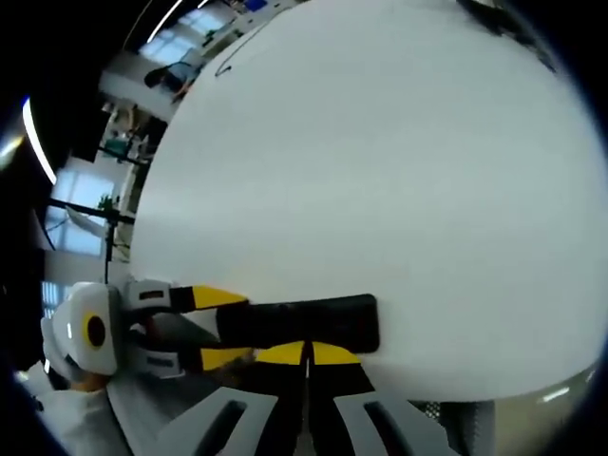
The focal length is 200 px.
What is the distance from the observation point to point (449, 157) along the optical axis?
0.11 m

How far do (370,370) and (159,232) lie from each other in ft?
1.51

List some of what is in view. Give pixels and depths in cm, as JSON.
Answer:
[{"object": "remote", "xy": [313, 321], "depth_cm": 12.6}]

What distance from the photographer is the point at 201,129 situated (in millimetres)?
340

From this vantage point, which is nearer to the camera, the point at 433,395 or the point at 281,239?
the point at 433,395

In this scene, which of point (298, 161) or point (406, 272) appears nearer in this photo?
point (406, 272)

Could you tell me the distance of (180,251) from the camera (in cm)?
27.8

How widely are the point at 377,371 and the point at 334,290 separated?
67mm

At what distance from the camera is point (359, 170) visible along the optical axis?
0.470 feet

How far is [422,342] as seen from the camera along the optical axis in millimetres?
101

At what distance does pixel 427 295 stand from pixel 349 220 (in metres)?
0.07

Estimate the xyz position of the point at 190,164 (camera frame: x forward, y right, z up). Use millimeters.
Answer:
(323, -226, 157)

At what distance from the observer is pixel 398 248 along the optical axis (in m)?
0.12

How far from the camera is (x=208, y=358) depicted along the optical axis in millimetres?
101

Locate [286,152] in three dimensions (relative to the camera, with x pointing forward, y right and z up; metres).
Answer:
(0.187, -0.020, 0.094)

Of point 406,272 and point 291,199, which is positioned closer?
point 406,272

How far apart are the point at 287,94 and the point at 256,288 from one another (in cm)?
24.0

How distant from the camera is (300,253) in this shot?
0.16m
